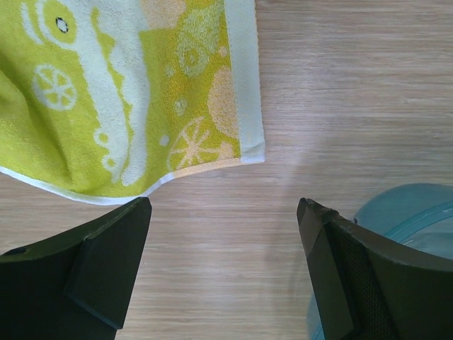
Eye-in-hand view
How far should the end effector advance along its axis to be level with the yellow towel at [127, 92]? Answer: 0.090 m
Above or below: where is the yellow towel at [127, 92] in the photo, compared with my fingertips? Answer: above
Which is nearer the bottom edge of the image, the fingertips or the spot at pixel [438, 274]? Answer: the spot at pixel [438, 274]
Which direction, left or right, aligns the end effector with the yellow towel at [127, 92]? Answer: left
